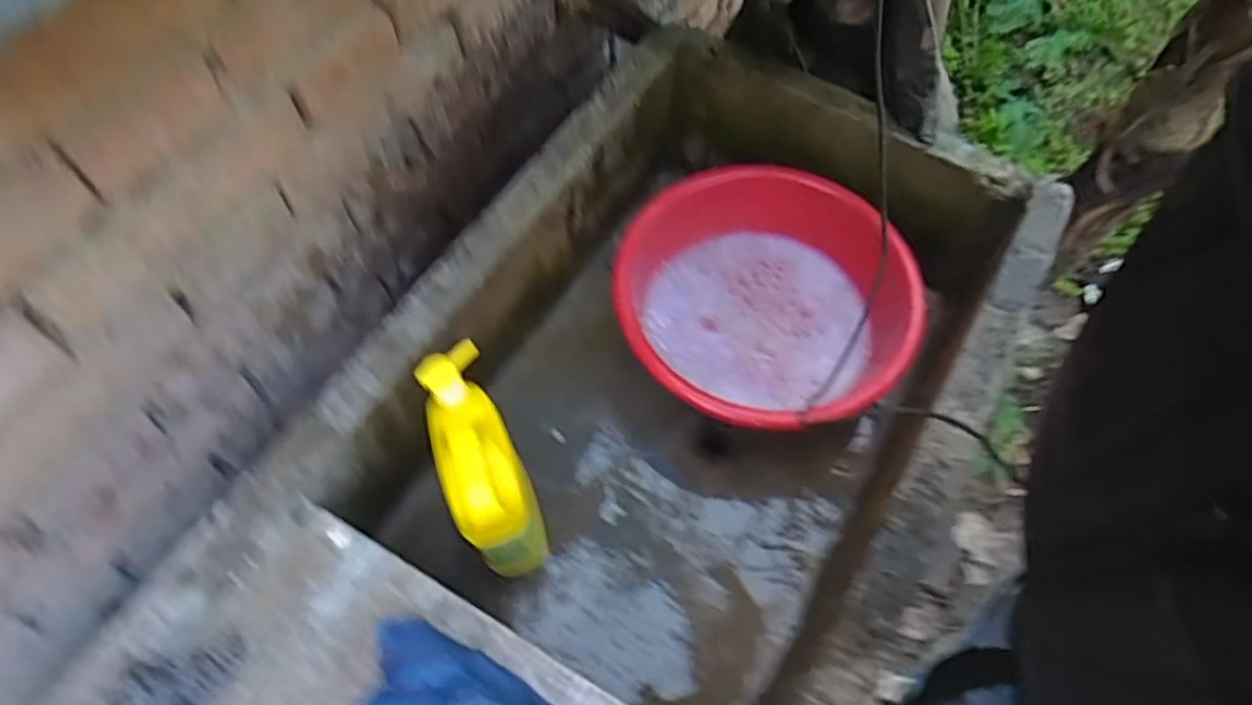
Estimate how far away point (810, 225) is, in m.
0.813
